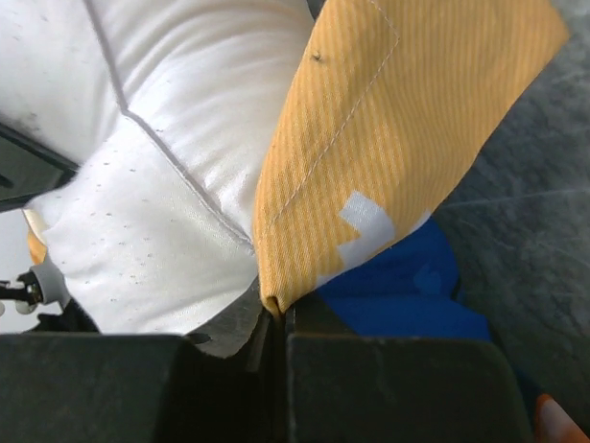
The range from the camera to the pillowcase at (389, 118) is 11.1 cm.
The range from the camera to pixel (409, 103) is 11.5 cm.
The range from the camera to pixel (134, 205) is 15.9 cm.
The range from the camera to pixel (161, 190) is 15.5 cm.
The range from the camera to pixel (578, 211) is 24.4 cm.
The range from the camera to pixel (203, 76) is 15.7 cm.
